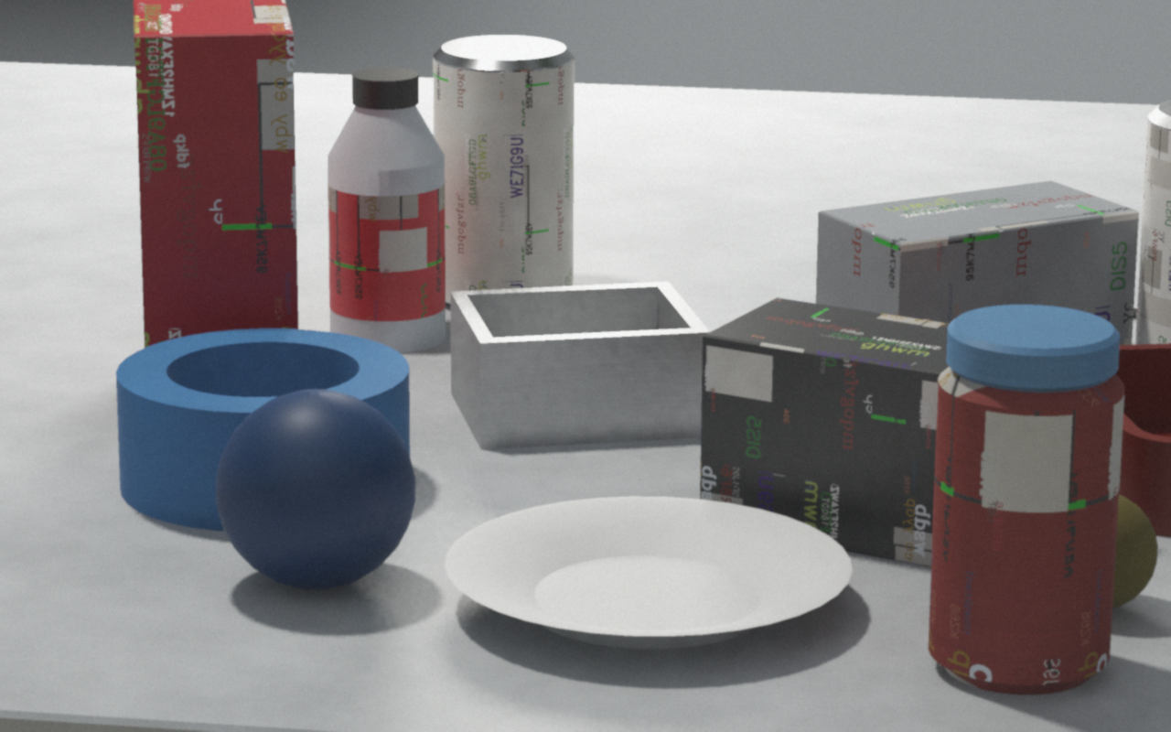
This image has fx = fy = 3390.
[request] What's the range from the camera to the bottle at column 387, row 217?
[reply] 151cm
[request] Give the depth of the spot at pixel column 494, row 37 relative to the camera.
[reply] 160cm
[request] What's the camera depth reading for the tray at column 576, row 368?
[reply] 139cm
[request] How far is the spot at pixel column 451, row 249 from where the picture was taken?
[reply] 158cm
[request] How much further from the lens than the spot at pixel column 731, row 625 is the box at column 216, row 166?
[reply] 22cm
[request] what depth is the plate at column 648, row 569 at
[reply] 124cm
